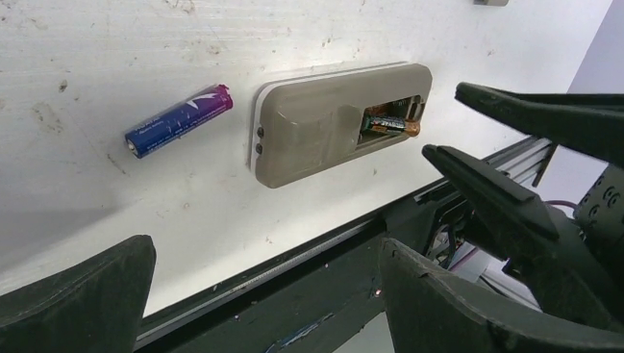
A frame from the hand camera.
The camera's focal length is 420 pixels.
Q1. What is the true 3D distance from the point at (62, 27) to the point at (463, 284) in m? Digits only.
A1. 0.130

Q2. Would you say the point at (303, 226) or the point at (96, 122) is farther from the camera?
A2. point at (303, 226)

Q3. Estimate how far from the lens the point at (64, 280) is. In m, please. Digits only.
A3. 0.093

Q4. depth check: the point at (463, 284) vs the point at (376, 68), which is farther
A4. point at (376, 68)

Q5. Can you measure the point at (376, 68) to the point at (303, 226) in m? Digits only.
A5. 0.105

